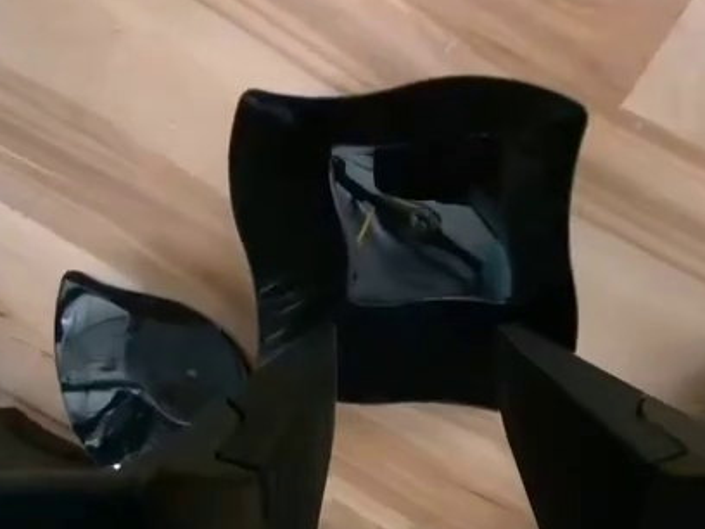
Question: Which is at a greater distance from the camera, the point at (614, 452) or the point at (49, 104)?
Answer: point at (49, 104)

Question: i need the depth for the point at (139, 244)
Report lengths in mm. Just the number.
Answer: 207

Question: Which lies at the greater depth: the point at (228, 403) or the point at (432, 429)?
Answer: point at (432, 429)

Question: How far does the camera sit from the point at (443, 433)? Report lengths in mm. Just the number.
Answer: 196

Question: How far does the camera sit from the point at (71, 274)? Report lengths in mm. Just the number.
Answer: 199

